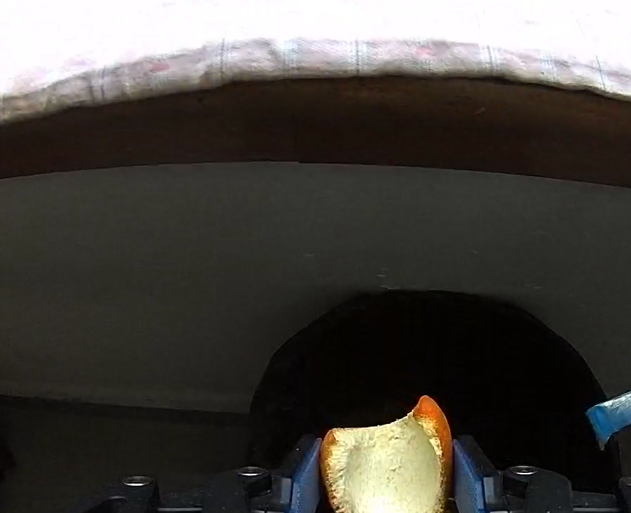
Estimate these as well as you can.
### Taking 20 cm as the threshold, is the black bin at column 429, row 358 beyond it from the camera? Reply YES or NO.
YES

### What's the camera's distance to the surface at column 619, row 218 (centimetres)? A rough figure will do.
28 cm

